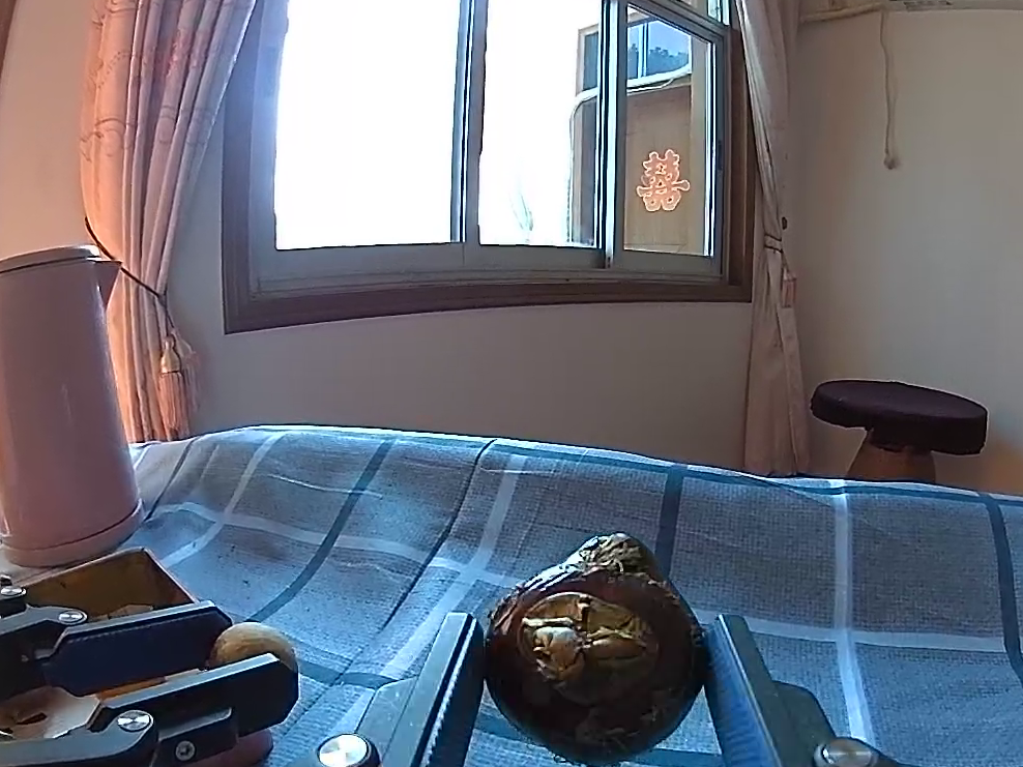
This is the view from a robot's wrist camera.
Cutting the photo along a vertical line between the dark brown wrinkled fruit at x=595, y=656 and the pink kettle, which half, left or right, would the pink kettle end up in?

left

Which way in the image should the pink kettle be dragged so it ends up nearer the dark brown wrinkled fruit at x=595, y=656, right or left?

right

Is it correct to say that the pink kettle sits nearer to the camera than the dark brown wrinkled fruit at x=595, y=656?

no

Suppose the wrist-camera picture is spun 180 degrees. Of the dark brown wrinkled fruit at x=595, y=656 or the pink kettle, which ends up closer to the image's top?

the dark brown wrinkled fruit

